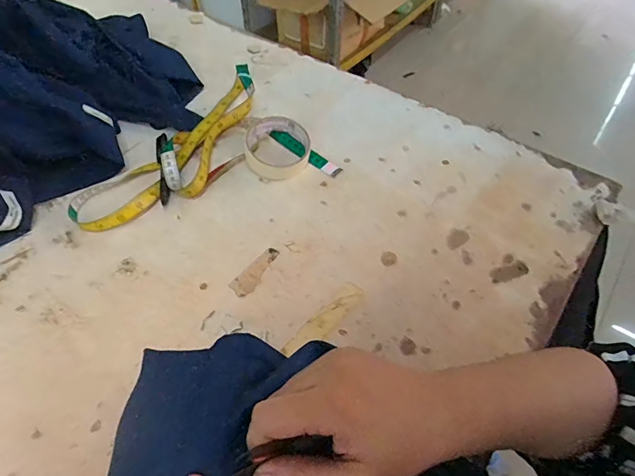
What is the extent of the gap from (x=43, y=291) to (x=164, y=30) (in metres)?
0.557

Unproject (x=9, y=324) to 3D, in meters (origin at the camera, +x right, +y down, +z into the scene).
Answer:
(-0.307, 0.086, 0.408)

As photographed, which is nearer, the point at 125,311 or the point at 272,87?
the point at 125,311

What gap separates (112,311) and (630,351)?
469 mm

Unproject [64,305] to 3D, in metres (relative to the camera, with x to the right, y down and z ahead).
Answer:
(-0.259, 0.069, 0.420)

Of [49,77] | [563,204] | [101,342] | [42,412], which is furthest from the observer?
[49,77]

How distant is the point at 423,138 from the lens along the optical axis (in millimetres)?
564

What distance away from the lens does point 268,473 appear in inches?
8.34

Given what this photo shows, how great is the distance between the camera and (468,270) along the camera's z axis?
438 mm

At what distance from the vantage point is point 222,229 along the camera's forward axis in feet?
1.584

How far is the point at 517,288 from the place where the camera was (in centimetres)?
42.3

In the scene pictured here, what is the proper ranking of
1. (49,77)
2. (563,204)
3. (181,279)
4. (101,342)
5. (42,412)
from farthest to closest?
(49,77)
(563,204)
(181,279)
(101,342)
(42,412)

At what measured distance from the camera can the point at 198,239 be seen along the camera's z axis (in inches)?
18.63

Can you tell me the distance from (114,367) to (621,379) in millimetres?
424

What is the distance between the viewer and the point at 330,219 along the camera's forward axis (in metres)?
0.484

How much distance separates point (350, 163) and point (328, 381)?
36.9 centimetres

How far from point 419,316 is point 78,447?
0.321 m

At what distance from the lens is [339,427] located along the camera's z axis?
0.204m

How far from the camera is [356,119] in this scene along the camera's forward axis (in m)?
0.599

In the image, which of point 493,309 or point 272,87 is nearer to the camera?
point 493,309

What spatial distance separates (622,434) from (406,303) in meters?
0.193

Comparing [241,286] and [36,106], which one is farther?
[36,106]

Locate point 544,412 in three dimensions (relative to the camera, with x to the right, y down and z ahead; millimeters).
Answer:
(152, 118, 275)
